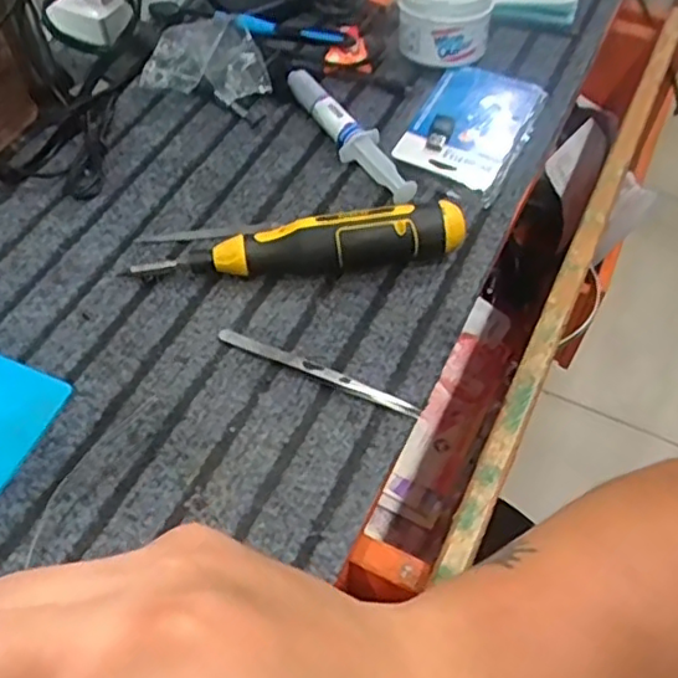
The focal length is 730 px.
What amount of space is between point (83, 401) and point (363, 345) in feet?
0.565

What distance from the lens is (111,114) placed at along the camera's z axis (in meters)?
0.562

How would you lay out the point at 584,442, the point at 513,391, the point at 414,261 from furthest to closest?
1. the point at 584,442
2. the point at 414,261
3. the point at 513,391

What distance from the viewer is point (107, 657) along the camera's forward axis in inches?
5.47

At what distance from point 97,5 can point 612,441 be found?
107.0 cm

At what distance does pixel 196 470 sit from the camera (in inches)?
16.12

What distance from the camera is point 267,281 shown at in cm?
48.4

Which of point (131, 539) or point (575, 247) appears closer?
point (131, 539)

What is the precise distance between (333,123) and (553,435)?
0.927 m

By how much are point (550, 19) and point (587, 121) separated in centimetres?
11.2

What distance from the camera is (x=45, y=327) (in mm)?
465

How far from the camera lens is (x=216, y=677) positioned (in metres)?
0.140

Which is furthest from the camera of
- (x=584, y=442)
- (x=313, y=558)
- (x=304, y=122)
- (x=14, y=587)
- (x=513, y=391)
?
(x=584, y=442)

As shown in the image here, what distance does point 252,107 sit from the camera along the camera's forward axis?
58.0 centimetres

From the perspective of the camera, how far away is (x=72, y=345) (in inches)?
17.99

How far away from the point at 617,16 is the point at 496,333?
326mm

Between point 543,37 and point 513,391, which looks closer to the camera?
point 513,391

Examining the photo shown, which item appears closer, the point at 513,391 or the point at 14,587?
the point at 14,587

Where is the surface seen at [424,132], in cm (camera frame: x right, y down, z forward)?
(6.5, -15.7, 55.2)

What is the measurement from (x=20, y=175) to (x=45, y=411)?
7.47 inches

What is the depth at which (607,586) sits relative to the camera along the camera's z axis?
0.241m

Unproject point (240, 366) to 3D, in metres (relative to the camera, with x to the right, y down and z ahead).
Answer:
(-0.061, 0.017, 0.448)

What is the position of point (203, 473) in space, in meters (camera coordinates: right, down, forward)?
(-0.076, 0.076, 0.408)
